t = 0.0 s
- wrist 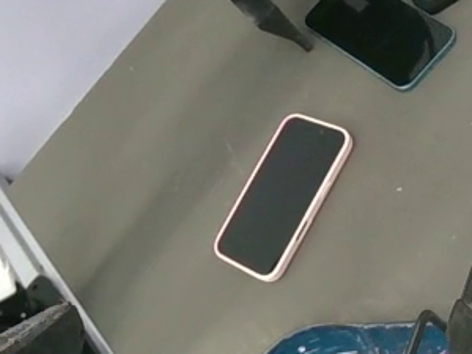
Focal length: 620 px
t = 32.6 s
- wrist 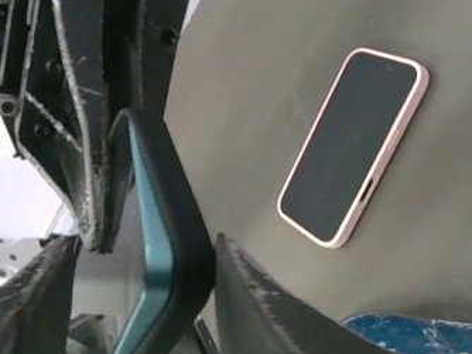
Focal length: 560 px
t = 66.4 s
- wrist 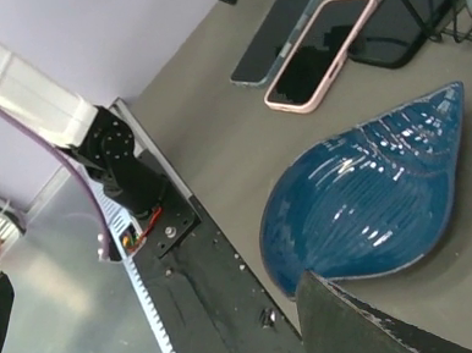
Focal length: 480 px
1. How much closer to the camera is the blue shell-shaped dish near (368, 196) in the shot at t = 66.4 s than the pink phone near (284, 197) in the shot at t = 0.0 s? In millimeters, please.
149
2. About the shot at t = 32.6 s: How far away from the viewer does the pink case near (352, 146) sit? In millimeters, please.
422
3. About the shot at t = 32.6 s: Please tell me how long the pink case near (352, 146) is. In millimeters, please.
152
